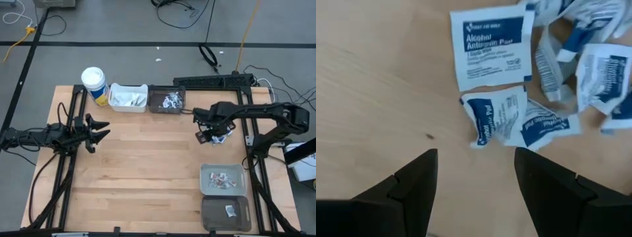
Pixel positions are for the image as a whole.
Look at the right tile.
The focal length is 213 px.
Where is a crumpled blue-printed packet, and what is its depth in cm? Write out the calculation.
Location: (492, 115)
Edges: (492, 91), (500, 142)
Apparent size = √((500 - 492)² + (142 - 91)²) = 52 px
Actual size ≈ 3.6 cm
Distance = focal length × actual size / apparent size = 213 × 3.6 / 52 = 14.7 cm
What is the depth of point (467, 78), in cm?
14.1
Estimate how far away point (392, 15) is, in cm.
12.5
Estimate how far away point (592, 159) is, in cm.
17.6
